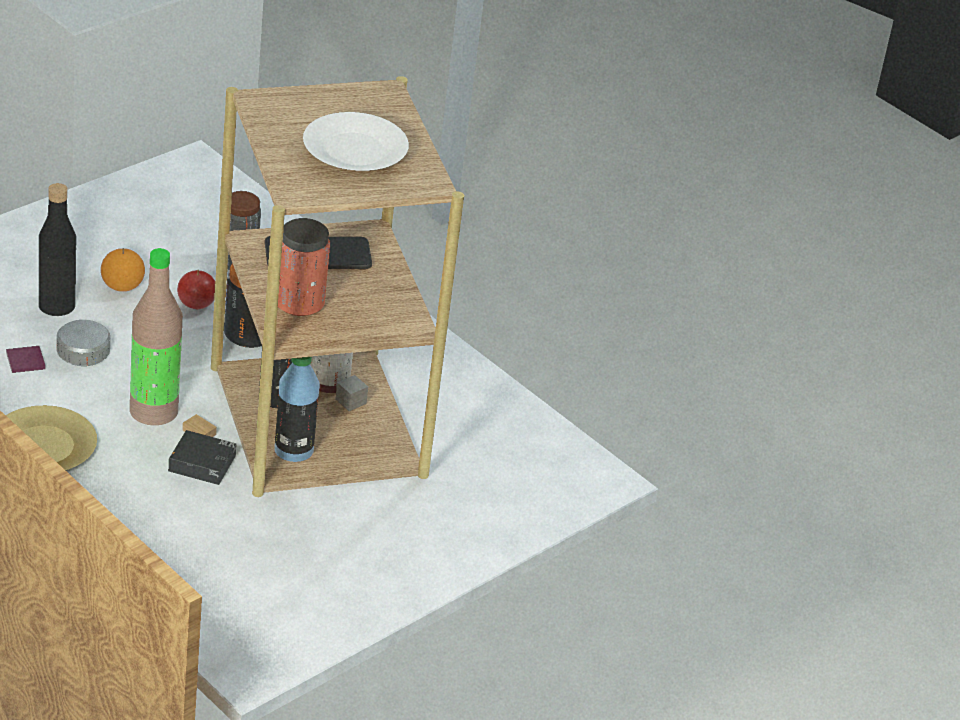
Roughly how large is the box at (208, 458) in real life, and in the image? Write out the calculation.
Actual size: about 8.8 cm
Edges: (174, 449), (229, 464)
Size in pixels = sqrt((229 - 174)^2 + (464 - 449)^2) = 57 px
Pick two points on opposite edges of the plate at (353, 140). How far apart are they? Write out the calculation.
Actual size: about 15.1 cm
Edges: (303, 137), (408, 144)
Size in pixels = sqrt((408 - 303)^2 + (144 - 137)^2) = 105 px
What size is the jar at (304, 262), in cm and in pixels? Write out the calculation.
Actual size: about 14.6 cm
Edges: (300, 315), (308, 218)
Size in pixels = sqrt((308 - 300)^2 + (315 - 218)^2) = 97 px
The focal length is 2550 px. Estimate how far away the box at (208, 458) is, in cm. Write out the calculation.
Depth = focal length * actual size / size in pixels = 2550 * 8.8 / 57 = 393.7 cm
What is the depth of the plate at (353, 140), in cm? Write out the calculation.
Depth = focal length * actual size / size in pixels = 2550 * 15.1 / 105 = 366.7 cm
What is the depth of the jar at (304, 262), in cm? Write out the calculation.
Depth = focal length * actual size / size in pixels = 2550 * 14.6 / 97 = 383.8 cm
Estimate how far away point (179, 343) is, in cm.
388.9
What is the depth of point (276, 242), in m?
3.561
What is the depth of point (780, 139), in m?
6.339
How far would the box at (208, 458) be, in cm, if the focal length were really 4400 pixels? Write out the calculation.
Depth = focal length * actual size / size in pixels = 4400 * 8.8 / 57 = 679.3 cm
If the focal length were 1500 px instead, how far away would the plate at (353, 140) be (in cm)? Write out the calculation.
Depth = focal length * actual size / size in pixels = 1500 * 15.1 / 105 = 215.7 cm
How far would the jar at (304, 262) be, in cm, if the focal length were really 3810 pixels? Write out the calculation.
Depth = focal length * actual size / size in pixels = 3810 * 14.6 / 97 = 573.5 cm
